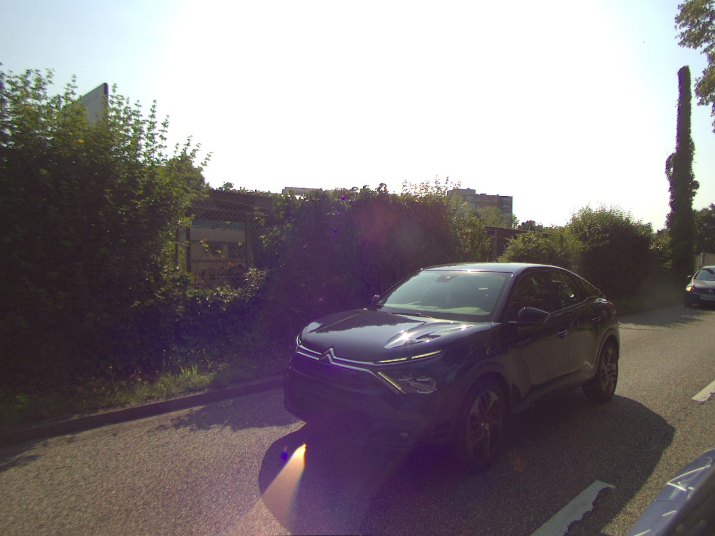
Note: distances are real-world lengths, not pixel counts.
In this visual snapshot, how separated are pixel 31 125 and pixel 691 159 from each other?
27858 mm

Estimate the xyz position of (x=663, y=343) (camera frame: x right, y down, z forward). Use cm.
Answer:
(580, 139, 893)

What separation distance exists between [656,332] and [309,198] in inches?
333

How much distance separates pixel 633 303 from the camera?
15.4 metres

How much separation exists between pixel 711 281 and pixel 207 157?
18693 millimetres

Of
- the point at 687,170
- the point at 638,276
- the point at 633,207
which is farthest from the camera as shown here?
the point at 687,170

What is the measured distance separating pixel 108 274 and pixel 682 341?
10.3m

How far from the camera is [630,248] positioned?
1743 cm

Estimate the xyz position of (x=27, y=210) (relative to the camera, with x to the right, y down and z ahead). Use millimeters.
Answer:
(-3579, -595, 4545)

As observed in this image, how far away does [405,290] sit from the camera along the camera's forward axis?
496 centimetres

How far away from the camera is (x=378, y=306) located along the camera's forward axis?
4726 millimetres

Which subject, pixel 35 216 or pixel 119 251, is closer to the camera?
pixel 35 216

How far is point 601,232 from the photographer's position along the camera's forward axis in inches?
564

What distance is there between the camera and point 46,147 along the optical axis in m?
4.66

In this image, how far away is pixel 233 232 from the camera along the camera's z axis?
1753cm

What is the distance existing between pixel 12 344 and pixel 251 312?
2876 millimetres

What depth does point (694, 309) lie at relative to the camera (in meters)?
15.6

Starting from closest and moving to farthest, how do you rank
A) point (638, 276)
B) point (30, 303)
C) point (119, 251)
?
point (30, 303) < point (119, 251) < point (638, 276)

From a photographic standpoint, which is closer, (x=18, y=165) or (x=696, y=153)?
(x=18, y=165)

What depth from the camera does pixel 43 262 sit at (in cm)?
460

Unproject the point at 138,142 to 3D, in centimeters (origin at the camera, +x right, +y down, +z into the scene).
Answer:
(-277, -153, 540)

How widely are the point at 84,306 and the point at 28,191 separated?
1311 millimetres

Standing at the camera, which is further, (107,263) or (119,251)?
(119,251)
